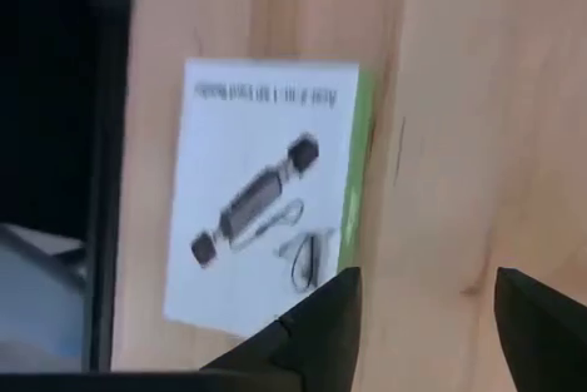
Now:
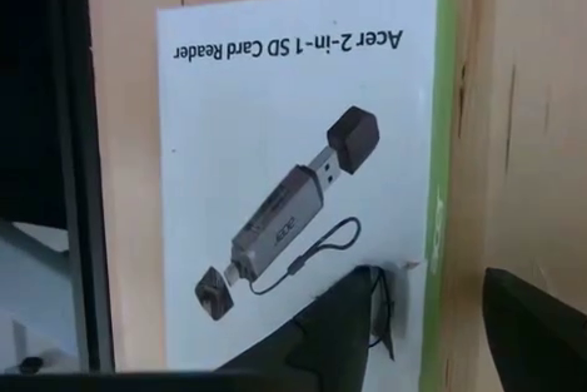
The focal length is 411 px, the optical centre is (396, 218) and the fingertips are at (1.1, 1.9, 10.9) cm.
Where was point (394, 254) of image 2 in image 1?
[322, 225]
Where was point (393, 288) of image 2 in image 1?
[319, 247]
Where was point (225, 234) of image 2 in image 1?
[216, 206]
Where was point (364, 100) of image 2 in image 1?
[312, 129]
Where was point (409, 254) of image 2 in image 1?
[330, 225]
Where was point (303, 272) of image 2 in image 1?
[265, 236]
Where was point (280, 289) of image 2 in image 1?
[249, 247]
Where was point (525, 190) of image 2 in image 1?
[406, 191]
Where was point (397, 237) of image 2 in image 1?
[324, 215]
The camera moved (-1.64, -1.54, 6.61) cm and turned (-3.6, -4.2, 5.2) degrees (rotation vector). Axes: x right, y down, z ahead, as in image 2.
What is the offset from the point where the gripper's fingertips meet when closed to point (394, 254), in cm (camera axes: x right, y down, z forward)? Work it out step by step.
Match in image 1: (322, 225)
Lens distortion: small
Without the rotation = (322, 225) rotated by (3.6, 4.2, -5.2) degrees = (352, 205)
Shift in y = 205 - 254 = -49 px
Pixels from centre = 205 - 218 = -13 px
Depth = (focal length * move down - pixels from centre * move ahead) / shift = (411 * (-1.54) - (-13) * 6.61) / (-49) = (-632.94 - (-85.93)) / (-49) = -547.01 / (-49) = 11.2 cm
Right of the camera = (x - centre x) * depth / focal length = (394 - 396) * 11.2 / 411 = -0.1 cm
Down from the camera = (y - centre y) * depth / focal length = (254 - 218) * 11.2 / 411 = 1.0 cm
From the fingertips = (right, down, depth) - fingertips = (-0.1, 1.0, 11.2) - (1.1, 1.9, 10.9) = (-1.2, -0.9, 0.3) cm
Between the fingers? maybe
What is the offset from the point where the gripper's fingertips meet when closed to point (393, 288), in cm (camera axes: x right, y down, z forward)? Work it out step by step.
Match in image 1: (319, 247)
Lens distortion: small
Without the rotation = (319, 247) rotated by (3.6, 4.2, -5.2) degrees = (352, 226)
Shift in y = 226 - 288 = -62 px
Pixels from centre = 226 - 218 = 8 px
Depth = (focal length * move down - pixels from centre * move ahead) / shift = (411 * (-1.54) - 8 * 6.61) / (-62) = (-632.94 - 52.88) / (-62) = -685.82 / (-62) = 11.1 cm
Right of the camera = (x - centre x) * depth / focal length = (393 - 396) * 11.1 / 411 = -0.1 cm
Down from the camera = (y - centre y) * depth / focal length = (288 - 218) * 11.1 / 411 = 1.9 cm
From the fingertips = (right, down, depth) - fingertips = (-0.1, 1.9, 11.1) - (1.1, 1.9, 10.9) = (-1.2, 0.0, 0.2) cm
Between the fingers? yes
